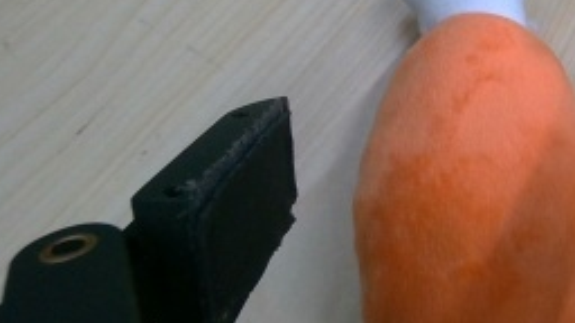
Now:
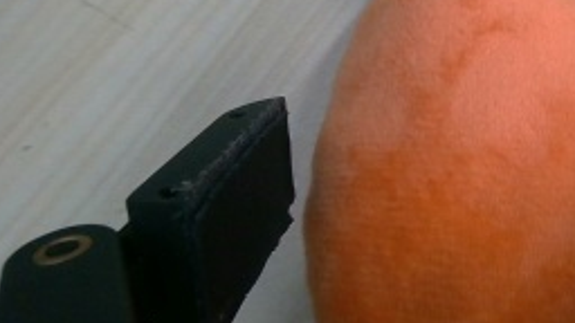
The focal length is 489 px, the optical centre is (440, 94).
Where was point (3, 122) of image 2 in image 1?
[128, 133]
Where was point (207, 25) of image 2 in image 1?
[279, 68]
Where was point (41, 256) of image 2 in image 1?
on the gripper
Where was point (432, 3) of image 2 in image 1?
[448, 59]
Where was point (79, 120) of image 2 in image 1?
[182, 133]
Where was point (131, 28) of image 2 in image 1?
[223, 68]
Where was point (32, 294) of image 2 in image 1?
on the gripper
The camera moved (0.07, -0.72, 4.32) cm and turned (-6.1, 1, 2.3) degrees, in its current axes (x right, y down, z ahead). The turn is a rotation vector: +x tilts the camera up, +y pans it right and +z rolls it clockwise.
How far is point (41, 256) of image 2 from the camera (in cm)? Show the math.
In image 1: it moves with the camera, so can't triangulate
Estimated depth ≈ 5.9 cm
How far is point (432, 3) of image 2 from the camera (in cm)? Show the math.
In image 1: (448, 59)
Lens distortion: small
Corrected for the turn = (448, 59) rotated by (6.1, -1, -2.3) degrees = (437, 6)
Disparity in x = 437 − 432 = 5 px, too small to triangulate
Estimated depth ≈ 8.4 cm
